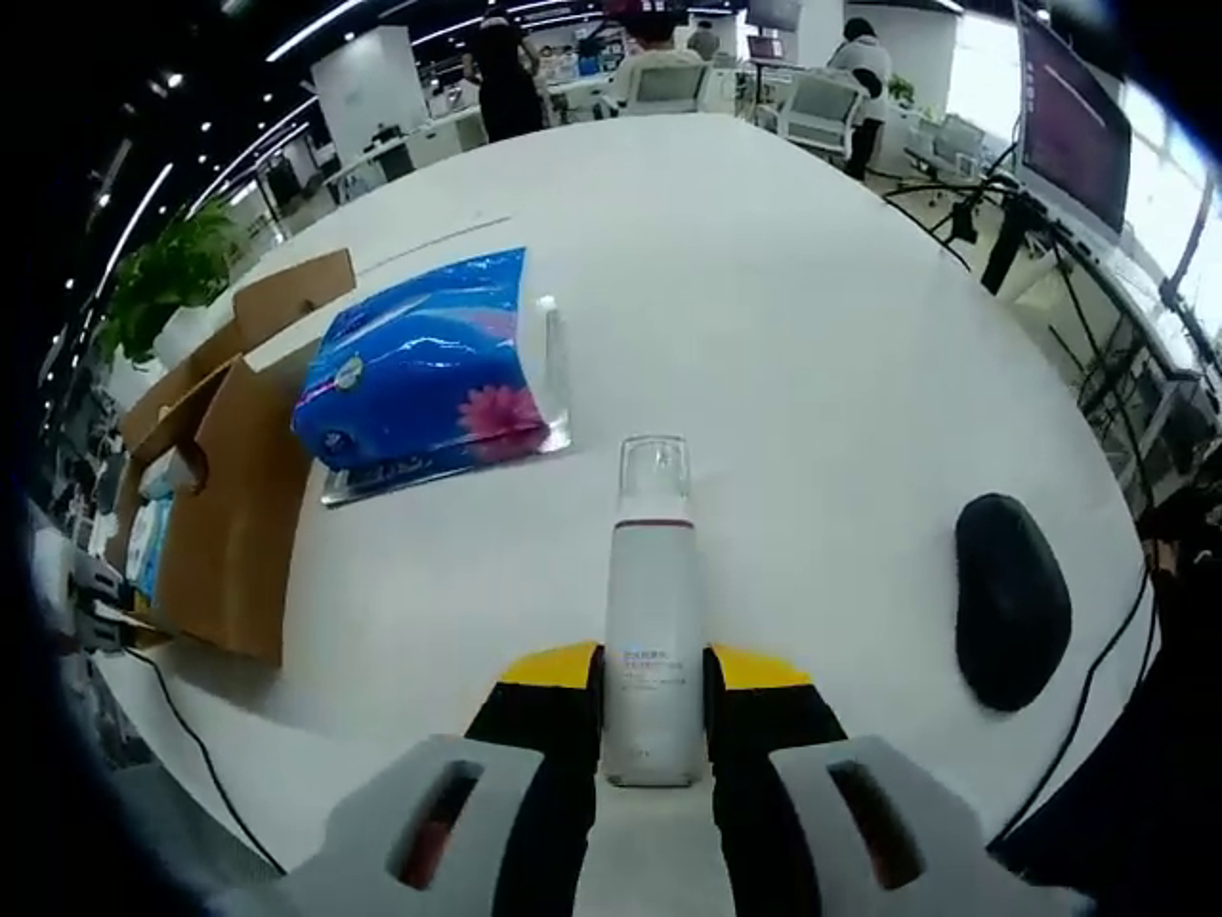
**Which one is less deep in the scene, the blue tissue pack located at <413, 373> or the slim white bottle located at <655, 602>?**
the slim white bottle

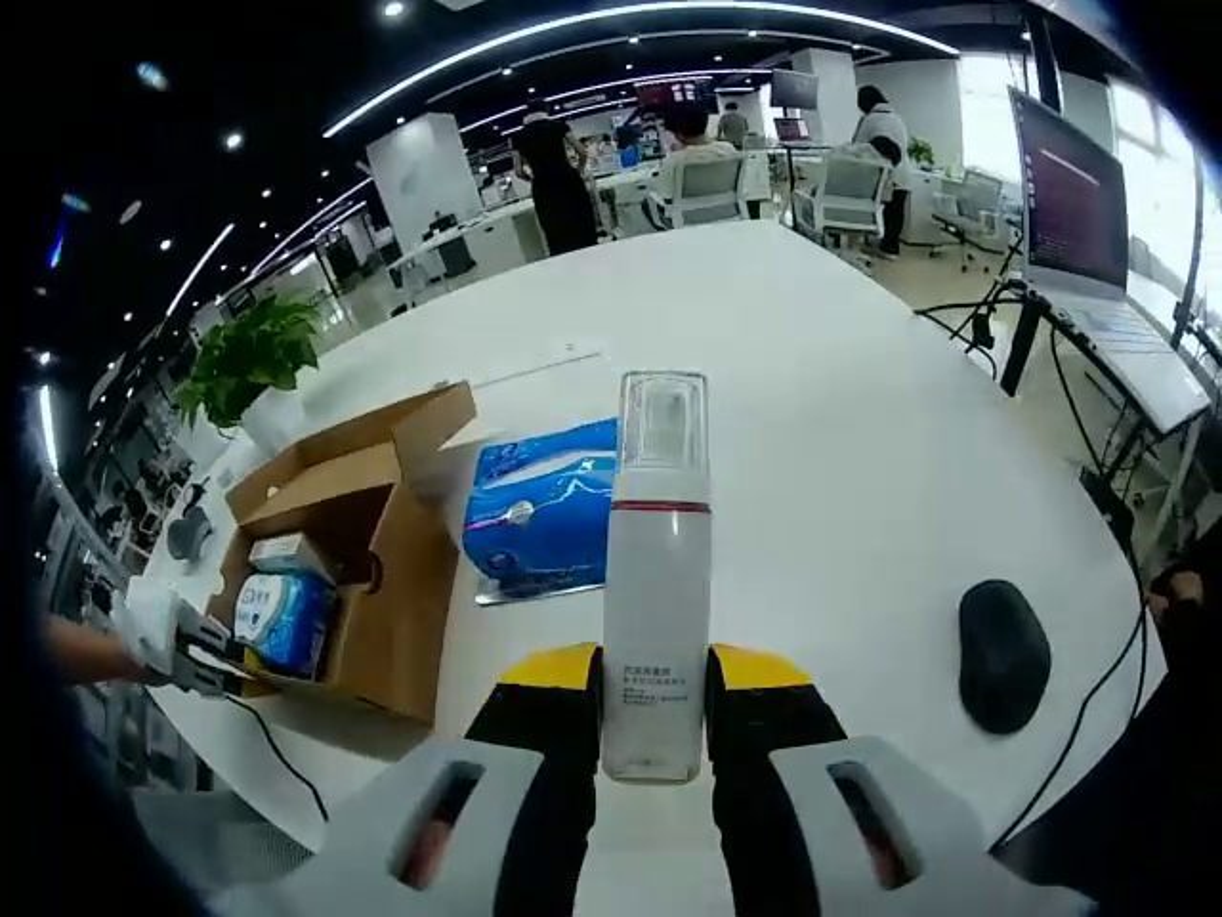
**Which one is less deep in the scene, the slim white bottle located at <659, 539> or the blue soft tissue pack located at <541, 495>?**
the slim white bottle

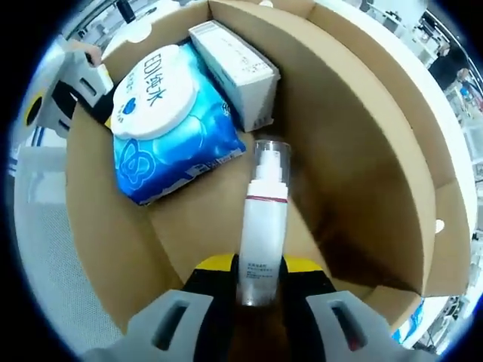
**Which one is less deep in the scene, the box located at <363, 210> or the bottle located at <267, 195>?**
the box

